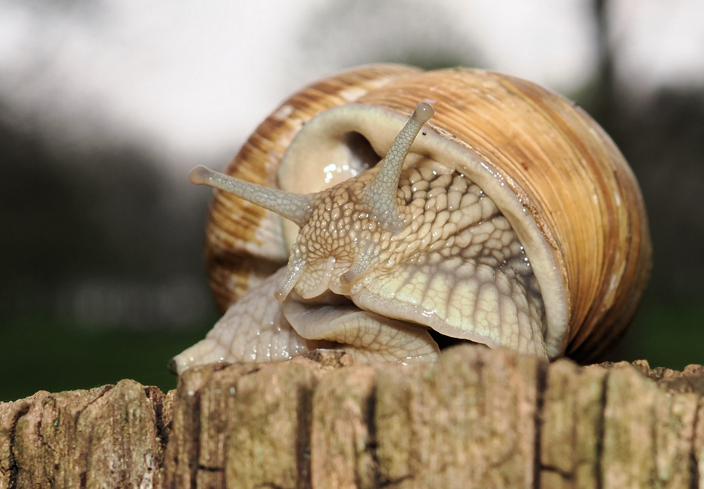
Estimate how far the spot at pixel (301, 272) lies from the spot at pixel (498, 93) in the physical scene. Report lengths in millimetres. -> The actual distance between the spot at pixel (498, 93) and the spot at pixel (301, 272) is close to 26 millimetres.
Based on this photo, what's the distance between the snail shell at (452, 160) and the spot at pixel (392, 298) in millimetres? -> Measured point to point, the snail shell at (452, 160) and the spot at pixel (392, 298) are 14 millimetres apart.
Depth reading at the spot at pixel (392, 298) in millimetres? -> The spot at pixel (392, 298) lies at roughly 73 millimetres from the camera.
